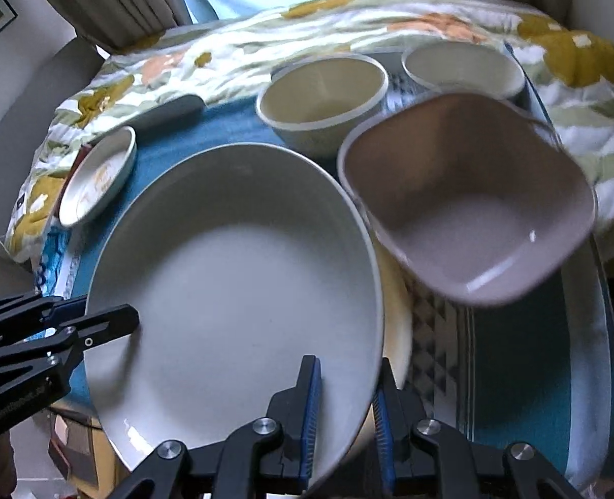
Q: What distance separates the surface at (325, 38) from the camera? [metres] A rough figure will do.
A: 0.71 metres
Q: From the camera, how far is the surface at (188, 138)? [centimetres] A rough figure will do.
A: 36 centimetres
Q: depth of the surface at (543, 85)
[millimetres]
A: 450 millimetres
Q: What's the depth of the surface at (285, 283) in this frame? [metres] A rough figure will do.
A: 0.13 metres
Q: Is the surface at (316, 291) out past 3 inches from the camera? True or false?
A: true
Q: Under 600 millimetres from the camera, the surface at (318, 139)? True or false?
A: true
